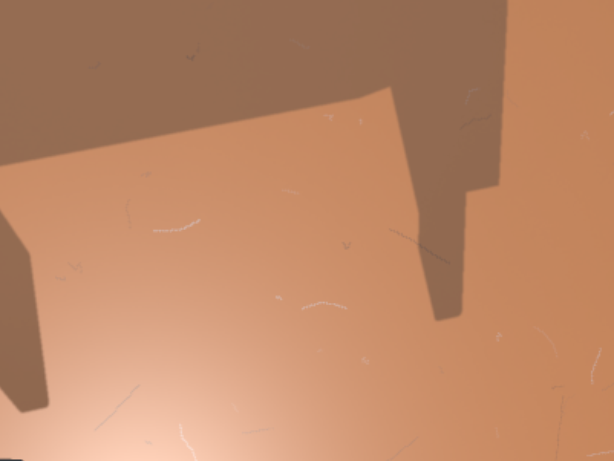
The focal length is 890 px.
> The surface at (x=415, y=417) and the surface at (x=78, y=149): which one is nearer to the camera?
surface at (x=78, y=149)
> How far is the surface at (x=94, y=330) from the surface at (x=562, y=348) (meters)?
0.094
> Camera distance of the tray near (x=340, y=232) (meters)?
0.168
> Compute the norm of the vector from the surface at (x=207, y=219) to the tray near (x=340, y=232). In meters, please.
0.025
